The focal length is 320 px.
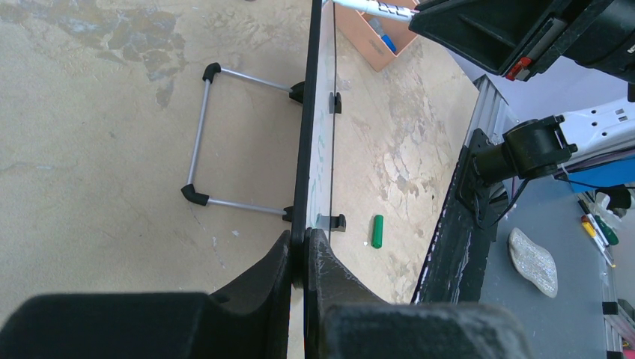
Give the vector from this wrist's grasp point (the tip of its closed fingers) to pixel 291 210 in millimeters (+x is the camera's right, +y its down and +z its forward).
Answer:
(-25, 5, 196)

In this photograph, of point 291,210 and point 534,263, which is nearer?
point 291,210

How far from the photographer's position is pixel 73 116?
0.26 m

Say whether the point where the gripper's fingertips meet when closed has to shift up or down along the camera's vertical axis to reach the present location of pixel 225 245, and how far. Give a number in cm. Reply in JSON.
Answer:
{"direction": "down", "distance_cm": 3.3}

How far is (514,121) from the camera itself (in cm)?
78.3

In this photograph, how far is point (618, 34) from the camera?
0.21 m

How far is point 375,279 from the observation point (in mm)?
387

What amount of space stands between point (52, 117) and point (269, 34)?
260mm

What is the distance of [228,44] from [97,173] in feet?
0.67

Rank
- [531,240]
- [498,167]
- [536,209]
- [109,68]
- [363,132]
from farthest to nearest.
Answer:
[536,209]
[531,240]
[498,167]
[363,132]
[109,68]

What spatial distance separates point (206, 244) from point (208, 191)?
50mm

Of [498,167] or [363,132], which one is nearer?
[363,132]

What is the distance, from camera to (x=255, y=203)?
12.96 inches

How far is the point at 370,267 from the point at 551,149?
324 mm

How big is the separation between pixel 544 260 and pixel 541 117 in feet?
1.25

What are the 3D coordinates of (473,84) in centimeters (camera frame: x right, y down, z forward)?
(34.4, -22.2, 72.6)

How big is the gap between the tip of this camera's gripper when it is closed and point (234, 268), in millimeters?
174

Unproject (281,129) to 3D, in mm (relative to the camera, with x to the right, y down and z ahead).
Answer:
(-48, -63, 378)

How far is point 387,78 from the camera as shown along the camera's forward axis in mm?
537

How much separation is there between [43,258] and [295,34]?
375mm

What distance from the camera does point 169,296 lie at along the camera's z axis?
3.5 centimetres

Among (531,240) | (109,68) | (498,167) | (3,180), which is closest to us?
(3,180)

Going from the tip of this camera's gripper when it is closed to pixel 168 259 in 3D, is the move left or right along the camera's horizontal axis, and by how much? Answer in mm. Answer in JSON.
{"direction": "left", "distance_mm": 121}

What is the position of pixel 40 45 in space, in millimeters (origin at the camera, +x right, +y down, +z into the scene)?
(-234, -114, 265)

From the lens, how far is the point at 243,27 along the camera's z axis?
15.52 inches

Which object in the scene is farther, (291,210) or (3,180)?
(291,210)

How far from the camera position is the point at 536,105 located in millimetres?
757
